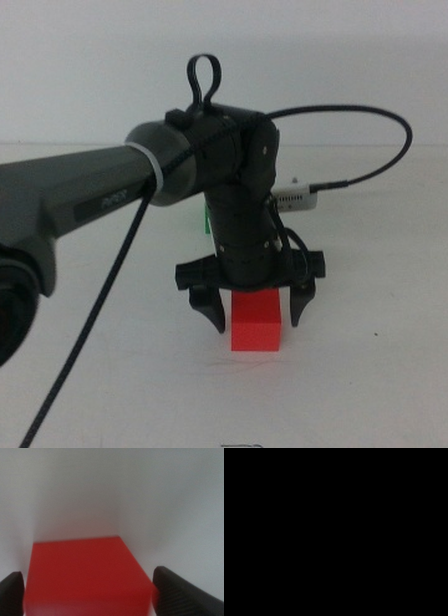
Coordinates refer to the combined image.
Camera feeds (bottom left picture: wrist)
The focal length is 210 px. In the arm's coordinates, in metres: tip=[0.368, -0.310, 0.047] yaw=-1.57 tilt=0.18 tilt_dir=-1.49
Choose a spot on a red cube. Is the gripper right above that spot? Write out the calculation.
Red cube: at (86, 576)
Spot straight below the gripper: (92, 583)
Error right in the image: about -0.006 m
Error up in the image: about 0.014 m
Image right, in the arm's axes = (cos(yaw), sin(yaw)) = (cos(-1.57), sin(-1.57)) = (0.001, -1.000)
Image up, in the arm's axes = (-sin(yaw), cos(yaw)) = (1.000, 0.001)
Move = error right * image right + error up * image up = -0.006 * (0.001, -1.000) + 0.014 * (1.000, 0.001) = (0.014, 0.006) m
New position = tip + move = (0.368, -0.310) + (0.014, 0.006) = (0.382, -0.304) m
Distance to move = sqrt(0.014^2 + 0.006^2) = 0.015 m
Lined up (within 0.02 m)? 0.015 < 0.02, so yes
